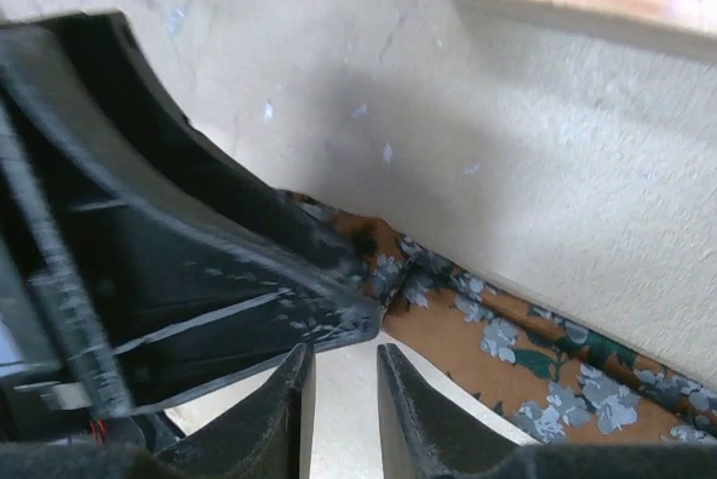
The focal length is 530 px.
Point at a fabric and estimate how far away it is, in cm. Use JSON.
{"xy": [581, 391], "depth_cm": 15.8}
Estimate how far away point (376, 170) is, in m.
0.208
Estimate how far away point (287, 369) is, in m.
0.120
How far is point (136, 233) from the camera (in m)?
0.134
